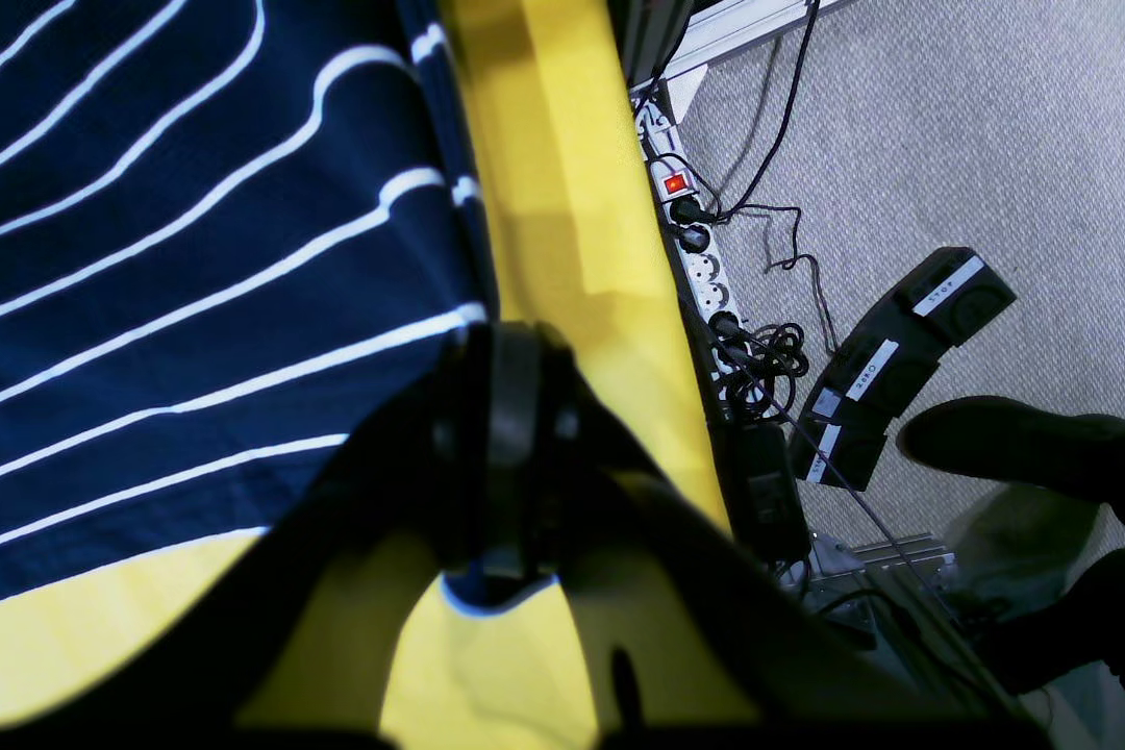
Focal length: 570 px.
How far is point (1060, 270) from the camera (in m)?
0.802
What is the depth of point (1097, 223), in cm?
77.9
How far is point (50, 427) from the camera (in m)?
0.219
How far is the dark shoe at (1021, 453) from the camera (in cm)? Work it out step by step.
Real size ≈ 10.8 cm
Edges: (1016, 481), (1031, 408)
Size in the image = √((1031 - 1016)² + (481 - 408)²) = 75 px
Distance = focal length × real size / size in the image = 570 × 10.8 / 75 = 82.1 cm
